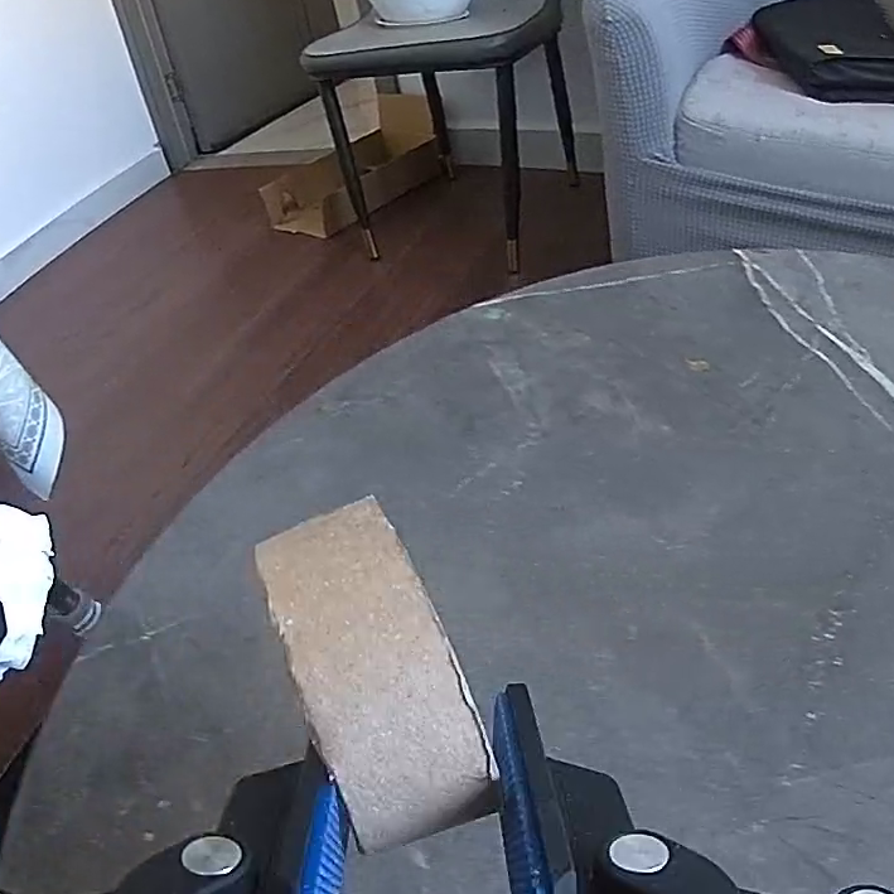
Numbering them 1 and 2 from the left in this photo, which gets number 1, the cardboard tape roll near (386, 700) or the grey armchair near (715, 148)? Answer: The cardboard tape roll.
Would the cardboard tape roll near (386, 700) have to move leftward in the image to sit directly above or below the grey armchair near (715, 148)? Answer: No.
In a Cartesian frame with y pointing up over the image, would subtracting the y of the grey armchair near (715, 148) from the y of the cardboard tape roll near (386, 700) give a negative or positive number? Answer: Negative.
